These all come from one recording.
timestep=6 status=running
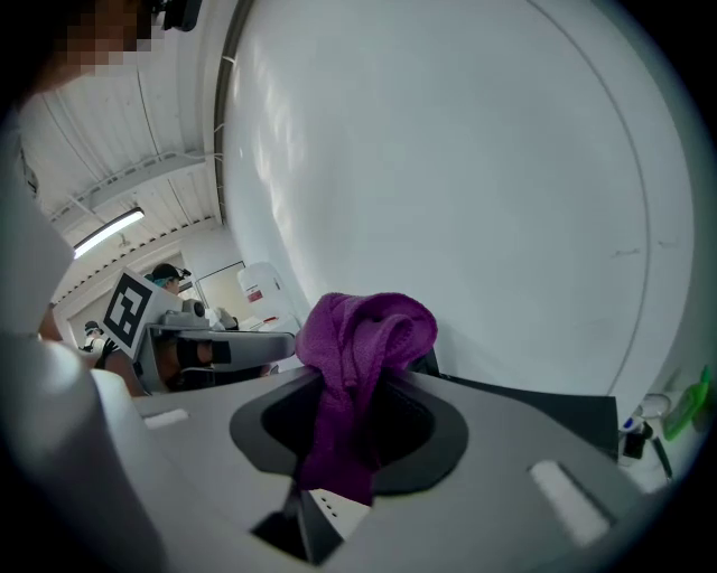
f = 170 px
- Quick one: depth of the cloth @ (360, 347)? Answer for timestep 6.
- Roughly 9.6 centimeters.
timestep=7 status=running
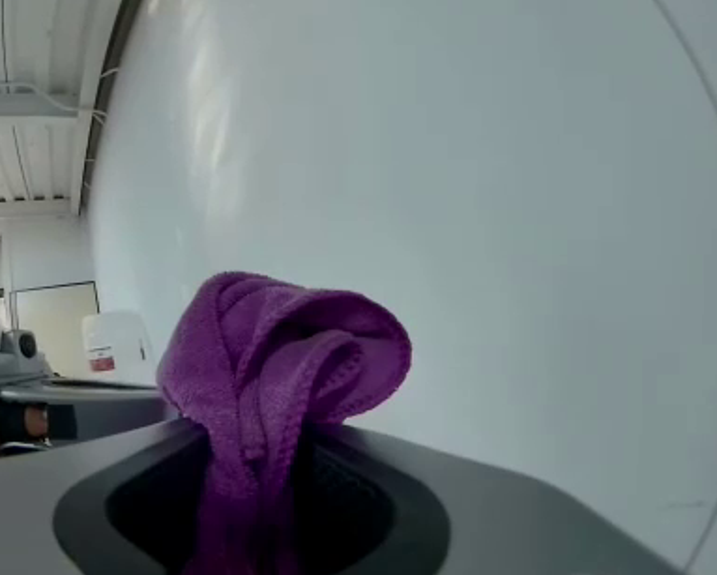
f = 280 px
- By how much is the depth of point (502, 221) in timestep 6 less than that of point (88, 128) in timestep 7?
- 107.3 centimeters.
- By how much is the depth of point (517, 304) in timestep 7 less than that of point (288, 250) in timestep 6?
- 56.7 centimeters.
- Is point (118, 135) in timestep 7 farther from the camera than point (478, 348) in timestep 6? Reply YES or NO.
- YES.
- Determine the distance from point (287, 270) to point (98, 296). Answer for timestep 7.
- Roughly 339.3 centimeters.
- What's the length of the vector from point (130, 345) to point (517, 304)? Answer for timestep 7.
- Roughly 138.9 centimeters.
